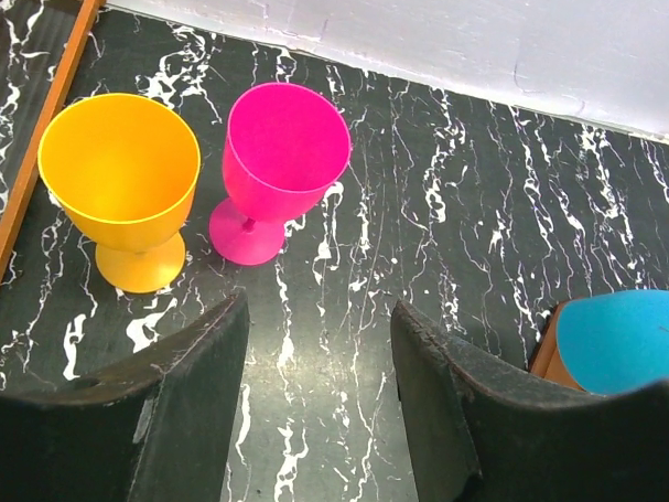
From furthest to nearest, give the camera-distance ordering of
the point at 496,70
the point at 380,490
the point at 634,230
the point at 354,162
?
the point at 634,230 > the point at 496,70 > the point at 354,162 > the point at 380,490

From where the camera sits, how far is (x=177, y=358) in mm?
89

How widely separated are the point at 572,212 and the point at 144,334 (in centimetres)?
55.2

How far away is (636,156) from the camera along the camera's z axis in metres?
0.689

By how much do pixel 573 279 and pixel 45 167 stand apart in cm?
56.9

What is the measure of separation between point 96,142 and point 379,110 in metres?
0.354

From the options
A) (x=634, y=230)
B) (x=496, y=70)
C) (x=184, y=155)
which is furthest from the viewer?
(x=634, y=230)

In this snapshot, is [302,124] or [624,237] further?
[624,237]

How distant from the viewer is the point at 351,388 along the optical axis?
16.04 inches

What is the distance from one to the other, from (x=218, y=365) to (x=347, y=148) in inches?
8.40

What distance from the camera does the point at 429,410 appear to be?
94 millimetres

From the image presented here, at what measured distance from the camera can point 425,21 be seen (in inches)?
20.27

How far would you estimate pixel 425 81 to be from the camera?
581mm

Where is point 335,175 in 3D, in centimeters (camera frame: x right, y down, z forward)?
(0.1, -5.1, 29.3)

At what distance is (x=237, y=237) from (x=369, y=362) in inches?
6.94

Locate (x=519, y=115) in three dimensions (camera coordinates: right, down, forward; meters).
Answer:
(0.266, -0.195, 0.625)

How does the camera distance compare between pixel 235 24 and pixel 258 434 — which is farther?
pixel 235 24

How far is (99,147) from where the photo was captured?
275 millimetres

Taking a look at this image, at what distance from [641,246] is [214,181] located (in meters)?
0.593

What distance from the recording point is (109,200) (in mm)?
310

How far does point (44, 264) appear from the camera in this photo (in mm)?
352

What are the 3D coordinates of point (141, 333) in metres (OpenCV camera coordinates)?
(-0.164, 0.070, 0.360)

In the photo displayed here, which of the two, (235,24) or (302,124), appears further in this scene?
(235,24)
